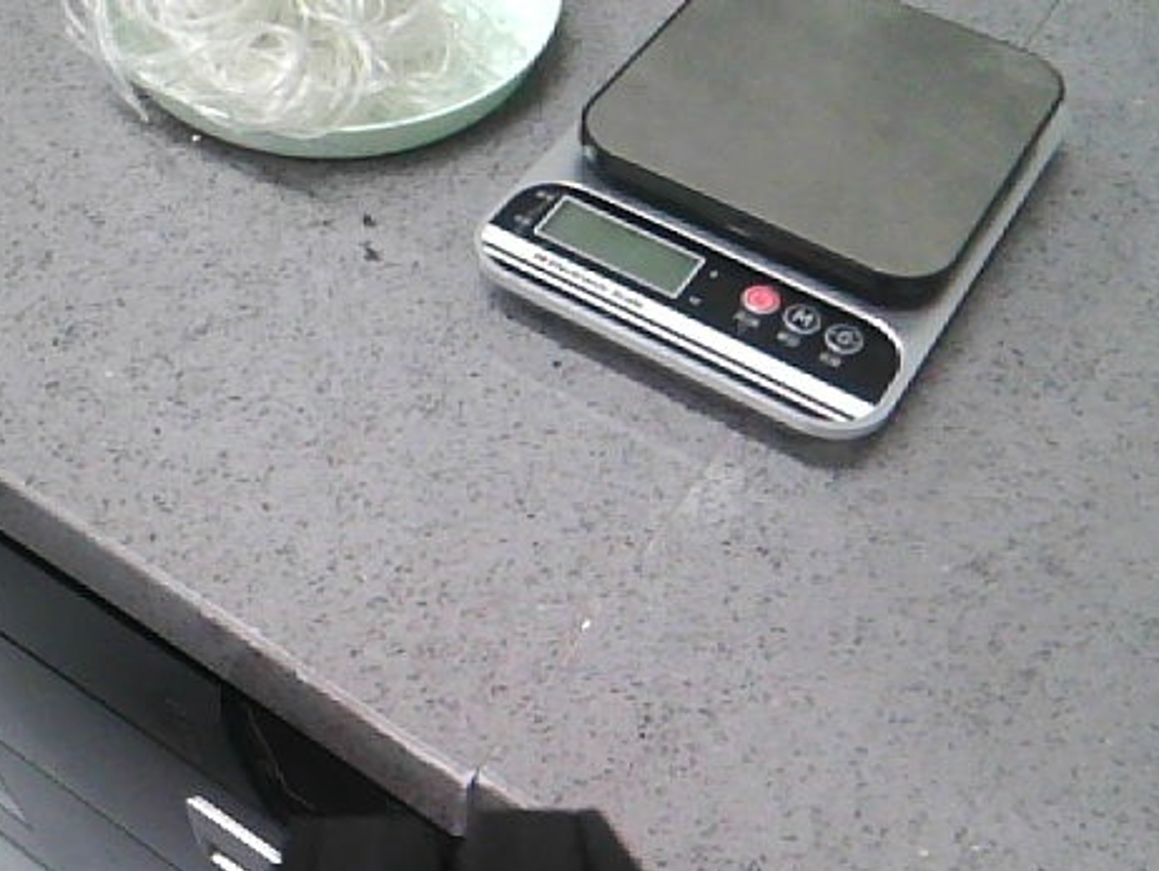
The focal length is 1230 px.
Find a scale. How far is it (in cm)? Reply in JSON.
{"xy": [786, 189], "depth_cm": 41.1}
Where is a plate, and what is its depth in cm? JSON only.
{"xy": [485, 99], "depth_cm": 45.8}
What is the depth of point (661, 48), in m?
0.448
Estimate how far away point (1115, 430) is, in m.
0.404
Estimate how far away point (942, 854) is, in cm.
32.3
